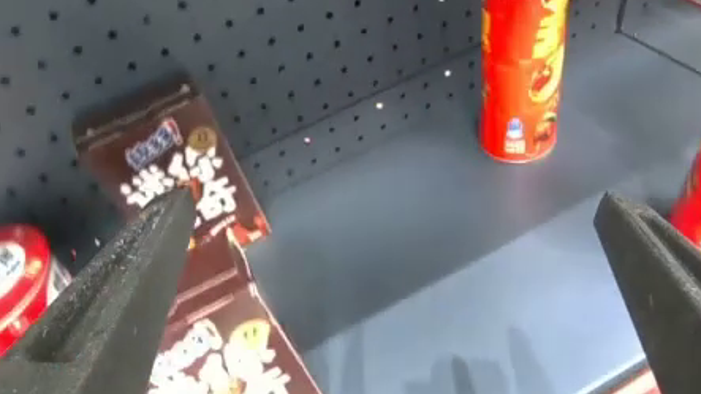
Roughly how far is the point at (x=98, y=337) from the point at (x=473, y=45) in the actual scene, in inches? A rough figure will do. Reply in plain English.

distance from the point at (x=98, y=337) to the point at (x=473, y=45) is roughly 19 inches

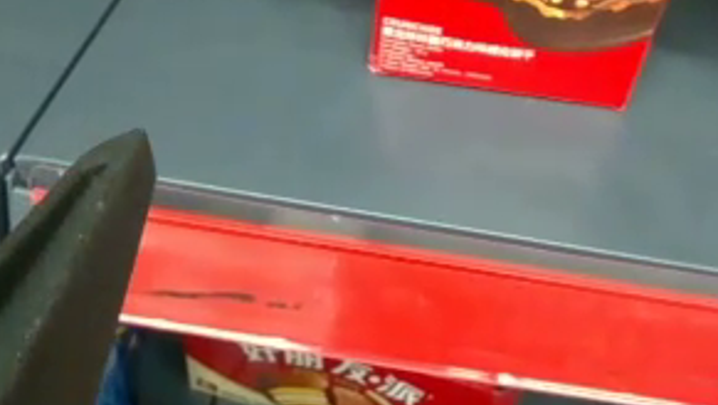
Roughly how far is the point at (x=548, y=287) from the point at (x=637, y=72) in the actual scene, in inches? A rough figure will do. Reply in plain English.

distance from the point at (x=548, y=287) to the point at (x=637, y=72) is roughly 4 inches

